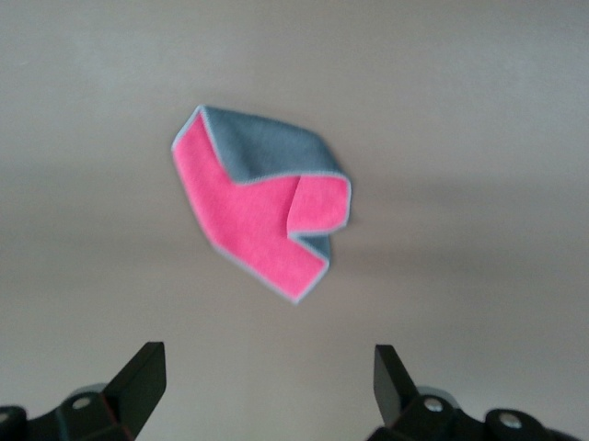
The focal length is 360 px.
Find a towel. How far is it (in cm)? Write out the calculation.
Pixel: (269, 192)
Edges: (179, 131), (328, 235)
Size in pixels = √((328 - 179)² + (235 - 131)²) = 182 px
True size ≈ 21.5 cm
Distance = focal length · true size / size in pixels = 360 · 21.5 / 182 = 42.5 cm
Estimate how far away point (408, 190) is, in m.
0.431
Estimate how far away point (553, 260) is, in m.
0.454
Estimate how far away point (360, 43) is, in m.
0.384
